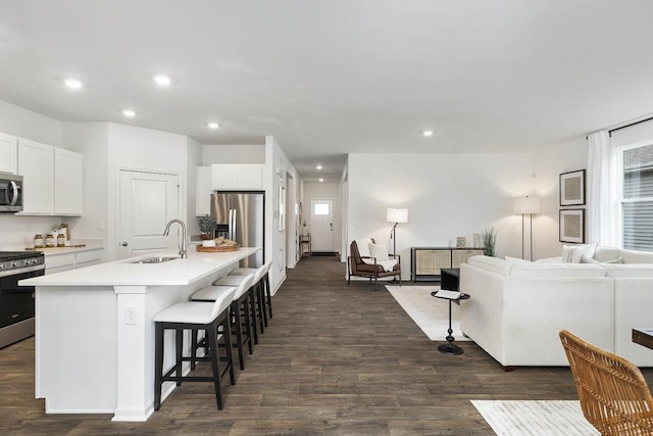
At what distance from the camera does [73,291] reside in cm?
229

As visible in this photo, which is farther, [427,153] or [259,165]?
[427,153]

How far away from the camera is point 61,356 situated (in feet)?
7.53

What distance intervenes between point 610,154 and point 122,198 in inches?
287

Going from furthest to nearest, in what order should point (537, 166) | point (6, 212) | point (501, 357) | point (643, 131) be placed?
point (537, 166) > point (643, 131) > point (6, 212) > point (501, 357)

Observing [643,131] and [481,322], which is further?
[643,131]

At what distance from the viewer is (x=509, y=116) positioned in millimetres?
4594

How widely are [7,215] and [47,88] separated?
163 cm

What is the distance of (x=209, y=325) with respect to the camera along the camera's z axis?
2.30 metres

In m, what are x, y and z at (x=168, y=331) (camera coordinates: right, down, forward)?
(-1.21, 0.87, 2.66)

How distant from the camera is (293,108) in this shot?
4277mm

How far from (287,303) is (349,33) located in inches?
154

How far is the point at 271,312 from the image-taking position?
4566 millimetres

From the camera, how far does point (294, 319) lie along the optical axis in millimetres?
4461

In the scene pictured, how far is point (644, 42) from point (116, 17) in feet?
12.6

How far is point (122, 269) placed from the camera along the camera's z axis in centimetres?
263

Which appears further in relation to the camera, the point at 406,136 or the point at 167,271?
the point at 406,136

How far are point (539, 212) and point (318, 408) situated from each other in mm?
6280

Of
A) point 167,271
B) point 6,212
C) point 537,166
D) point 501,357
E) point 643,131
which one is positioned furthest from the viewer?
point 537,166

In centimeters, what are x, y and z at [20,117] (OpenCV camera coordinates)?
(-383, -125, 434)

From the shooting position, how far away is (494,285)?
9.90 feet

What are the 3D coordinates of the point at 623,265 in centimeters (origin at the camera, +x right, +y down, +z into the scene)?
(256, 41, 298)

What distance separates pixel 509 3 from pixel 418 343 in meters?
3.00
